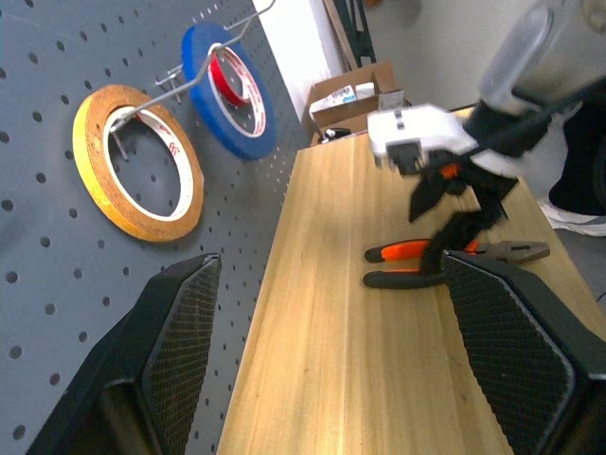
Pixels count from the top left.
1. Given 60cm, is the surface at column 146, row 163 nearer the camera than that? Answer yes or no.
Yes
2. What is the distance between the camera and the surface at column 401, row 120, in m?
0.270m
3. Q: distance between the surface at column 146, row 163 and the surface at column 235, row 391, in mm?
208mm
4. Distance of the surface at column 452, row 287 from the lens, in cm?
10.2cm
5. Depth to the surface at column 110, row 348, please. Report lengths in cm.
6.3cm
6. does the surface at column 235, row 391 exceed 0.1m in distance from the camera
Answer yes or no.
Yes
